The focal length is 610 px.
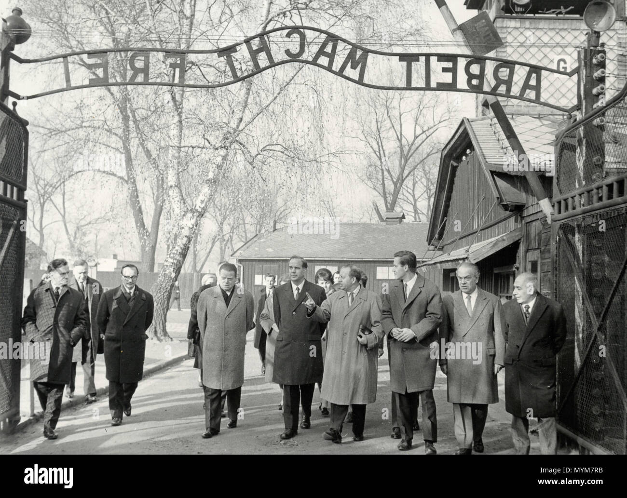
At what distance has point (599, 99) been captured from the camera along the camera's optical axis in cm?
656

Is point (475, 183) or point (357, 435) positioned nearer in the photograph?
point (357, 435)

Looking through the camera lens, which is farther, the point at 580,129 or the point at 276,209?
the point at 276,209

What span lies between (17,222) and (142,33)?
1102cm

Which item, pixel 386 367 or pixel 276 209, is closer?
pixel 386 367

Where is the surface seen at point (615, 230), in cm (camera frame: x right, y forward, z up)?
(285, 577, 17)

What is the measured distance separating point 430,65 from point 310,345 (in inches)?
135

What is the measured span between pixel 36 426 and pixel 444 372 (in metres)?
4.77

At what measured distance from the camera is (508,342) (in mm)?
6035

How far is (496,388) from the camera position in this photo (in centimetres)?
621

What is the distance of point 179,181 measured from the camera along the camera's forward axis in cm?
1692

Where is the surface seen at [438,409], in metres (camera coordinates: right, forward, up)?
(1.79, 8.73, -2.30)

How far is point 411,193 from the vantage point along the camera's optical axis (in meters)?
48.4

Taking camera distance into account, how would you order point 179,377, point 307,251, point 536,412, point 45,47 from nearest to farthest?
point 536,412
point 179,377
point 45,47
point 307,251

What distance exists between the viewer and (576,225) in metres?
6.30

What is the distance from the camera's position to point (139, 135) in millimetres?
16125

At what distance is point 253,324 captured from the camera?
7.73 metres

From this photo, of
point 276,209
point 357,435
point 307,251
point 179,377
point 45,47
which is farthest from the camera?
point 307,251

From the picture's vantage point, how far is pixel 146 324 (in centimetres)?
781

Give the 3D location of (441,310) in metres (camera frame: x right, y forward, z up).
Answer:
(1.32, 6.30, -0.63)

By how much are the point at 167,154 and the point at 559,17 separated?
35.3 feet

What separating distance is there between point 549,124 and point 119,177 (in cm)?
1186
